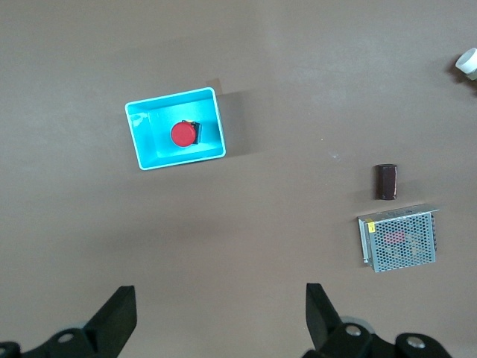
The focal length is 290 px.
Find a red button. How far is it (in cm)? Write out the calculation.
Position in the image: (182, 133)
Opposite edges: (178, 123), (189, 145)
Size in pixels = sqrt((189 - 178)^2 + (145 - 123)^2) = 25 px
Physical size: about 3.7 cm
Distance from the camera = focal length * physical size / size in pixels = 290 * 3.7 / 25 = 42.9 cm
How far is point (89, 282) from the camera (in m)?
0.598
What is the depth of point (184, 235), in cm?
56.7
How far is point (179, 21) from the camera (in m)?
0.487
